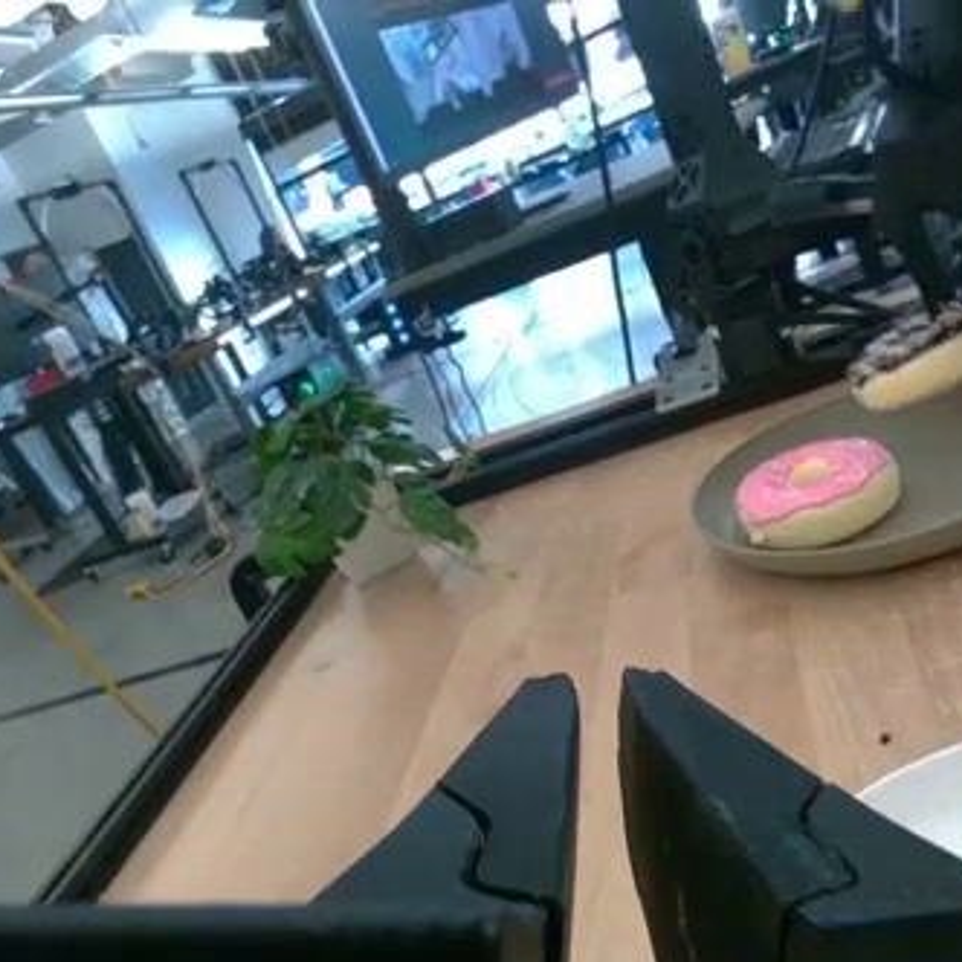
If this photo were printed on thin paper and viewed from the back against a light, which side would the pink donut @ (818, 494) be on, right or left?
Left
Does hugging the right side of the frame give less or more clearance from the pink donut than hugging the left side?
Less
